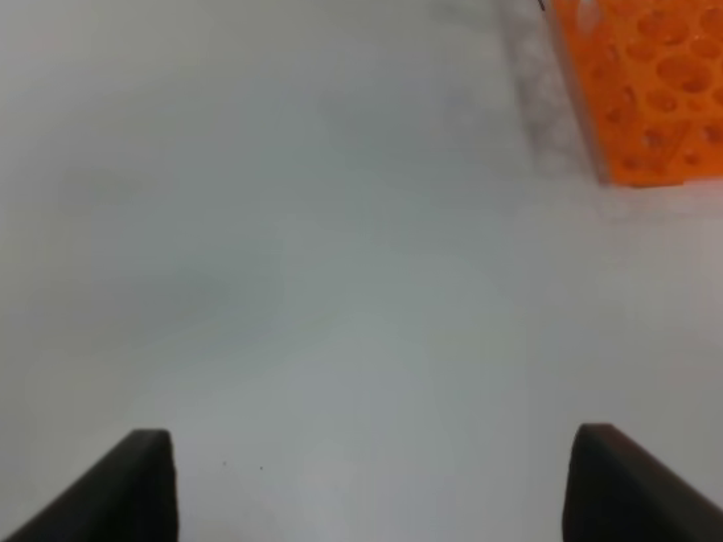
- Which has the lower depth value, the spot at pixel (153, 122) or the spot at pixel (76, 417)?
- The spot at pixel (76, 417)
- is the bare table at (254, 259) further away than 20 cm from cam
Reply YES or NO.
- YES
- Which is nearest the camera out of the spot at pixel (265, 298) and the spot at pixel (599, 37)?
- The spot at pixel (265, 298)
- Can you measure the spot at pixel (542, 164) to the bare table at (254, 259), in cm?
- 17.3 cm
